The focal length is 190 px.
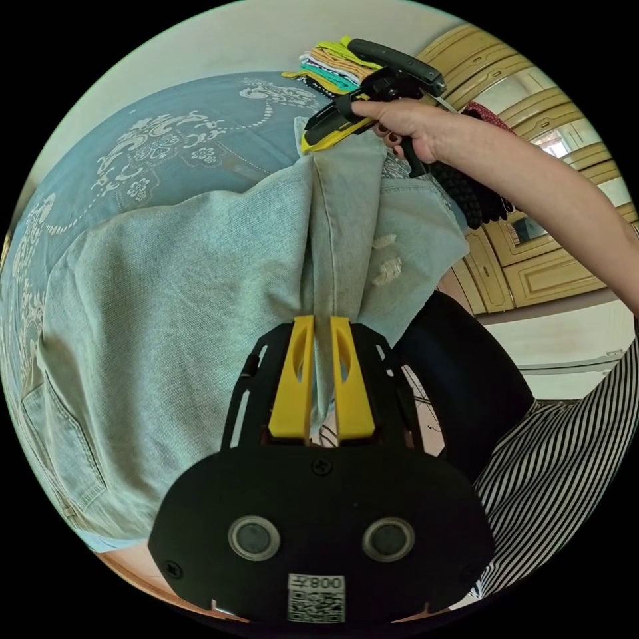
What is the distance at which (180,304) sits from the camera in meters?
0.29

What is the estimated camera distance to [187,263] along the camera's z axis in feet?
0.99

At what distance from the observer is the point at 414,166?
629 mm

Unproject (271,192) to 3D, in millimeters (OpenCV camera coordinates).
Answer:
(-97, -256, 302)

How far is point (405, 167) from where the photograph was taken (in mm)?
575

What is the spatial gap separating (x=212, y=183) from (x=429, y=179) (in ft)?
2.93

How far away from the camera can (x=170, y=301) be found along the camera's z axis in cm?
28.8

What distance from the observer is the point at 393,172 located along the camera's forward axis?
0.53 m

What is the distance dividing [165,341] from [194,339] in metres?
0.06

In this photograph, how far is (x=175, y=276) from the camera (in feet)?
0.96

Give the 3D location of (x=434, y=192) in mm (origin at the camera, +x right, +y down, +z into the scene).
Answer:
(492, -577, 601)

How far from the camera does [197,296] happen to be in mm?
291

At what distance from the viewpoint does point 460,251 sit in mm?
593

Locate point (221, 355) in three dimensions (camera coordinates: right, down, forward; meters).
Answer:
(-0.166, 0.049, 0.283)
